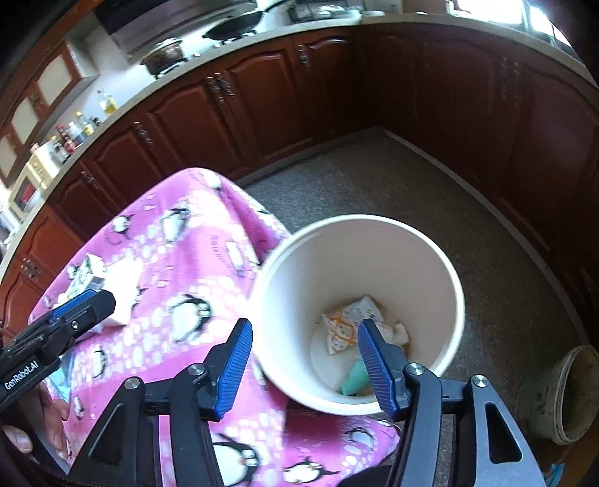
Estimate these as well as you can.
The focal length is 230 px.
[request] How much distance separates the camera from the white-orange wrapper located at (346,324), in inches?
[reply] Roughly 18.2 inches.
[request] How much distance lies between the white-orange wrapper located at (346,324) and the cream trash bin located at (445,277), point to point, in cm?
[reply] Roughly 24.7 centimetres.
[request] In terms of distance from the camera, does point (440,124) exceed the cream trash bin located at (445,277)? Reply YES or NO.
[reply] YES.
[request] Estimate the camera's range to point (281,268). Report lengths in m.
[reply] 0.340 metres or so.
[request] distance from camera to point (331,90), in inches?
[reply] The camera is 38.2 inches from point (331,90).
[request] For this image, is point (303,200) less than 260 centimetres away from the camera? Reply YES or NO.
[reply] YES.
